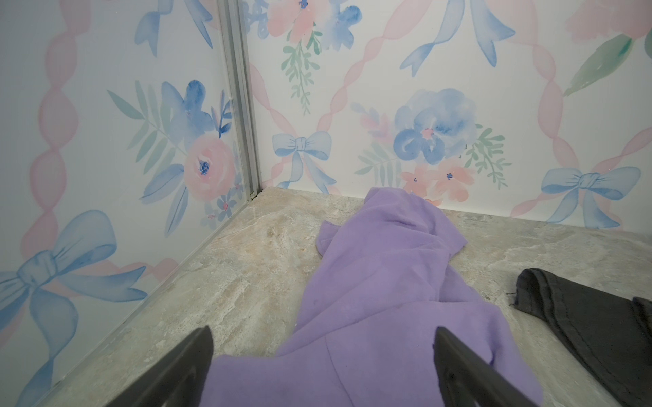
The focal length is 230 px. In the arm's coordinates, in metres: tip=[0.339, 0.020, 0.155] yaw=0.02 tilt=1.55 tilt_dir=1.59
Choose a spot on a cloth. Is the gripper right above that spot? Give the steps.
Cloth: pixel (385, 290)
Going straight down, the gripper lands: below the picture
Gap right in the picture ≈ 0.070 m
Gap up in the picture ≈ 0.111 m
Picture right, in the arm's axes = (cos(yaw), sin(yaw)) = (cos(0.02), sin(0.02)) = (1.000, 0.020)
Picture up, in the arm's axes = (-sin(yaw), cos(yaw)) = (-0.020, 1.000)
Move = gap right · picture right + gap up · picture up = 0.070 · (1.000, 0.020) + 0.111 · (-0.020, 1.000) = (0.068, 0.112) m
Goal = tip + move = (0.339, 0.020) + (0.068, 0.112) = (0.407, 0.132) m
Distance to move = √(0.068² + 0.112²) = 0.131 m
Lined up (within 0.02 m)? 0.131 ≥ 0.02, so no
